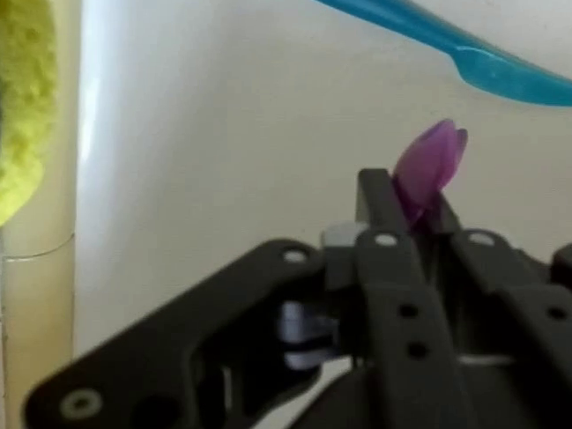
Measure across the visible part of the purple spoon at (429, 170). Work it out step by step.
True span ≈ 1.3 cm
Opposite edges: (405, 151), (446, 184)
Span in pixels = √((446 - 405)² + (184 - 151)²) = 53 px
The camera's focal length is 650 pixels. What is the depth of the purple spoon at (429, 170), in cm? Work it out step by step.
Depth = focal length · true span / span in pixels = 650 · 1.3 / 53 = 15.9 cm
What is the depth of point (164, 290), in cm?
44.3
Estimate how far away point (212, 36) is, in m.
0.357
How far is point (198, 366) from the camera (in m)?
0.095
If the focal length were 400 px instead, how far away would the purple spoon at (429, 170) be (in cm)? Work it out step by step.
Depth = focal length · true span / span in pixels = 400 · 1.3 / 53 = 9.8 cm
